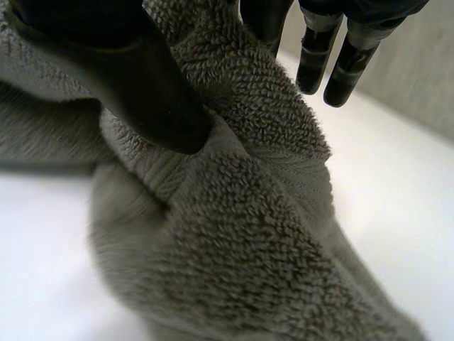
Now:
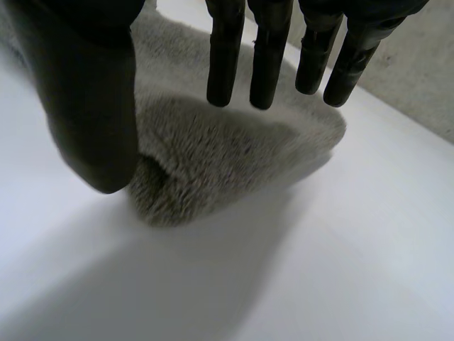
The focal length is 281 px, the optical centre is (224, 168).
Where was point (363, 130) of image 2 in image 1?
[448, 205]
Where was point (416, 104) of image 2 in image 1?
out of view
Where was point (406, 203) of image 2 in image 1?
out of view
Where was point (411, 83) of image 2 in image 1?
out of view
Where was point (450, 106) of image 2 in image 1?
out of view
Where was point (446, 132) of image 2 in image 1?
out of view
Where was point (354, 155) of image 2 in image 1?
[439, 249]
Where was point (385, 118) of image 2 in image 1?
out of view
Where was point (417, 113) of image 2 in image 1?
out of view
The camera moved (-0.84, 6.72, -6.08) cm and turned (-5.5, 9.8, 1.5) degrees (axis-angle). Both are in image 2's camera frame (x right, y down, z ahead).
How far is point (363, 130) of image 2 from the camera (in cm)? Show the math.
In image 1: (448, 205)
Lens distortion: small
Without the rotation = (448, 205) rotated by (5.5, -9.8, -1.5) degrees = (378, 171)
Parallax in y = 171 - 130 = 41 px
Pixels from centre = 171 - 168 = 3 px
Depth = (focal length * move down - pixels from centre * move ahead) / parallax = (281 * 6.72 - 3 * (-6.08)) / 41 = (1888.32 - (-18.24)) / 41 = 1906.56 / 41 = 46.5 cm
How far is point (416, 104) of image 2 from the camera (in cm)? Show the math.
In image 1: out of view, so can't triangulate
Estimated depth ~ 59.5 cm
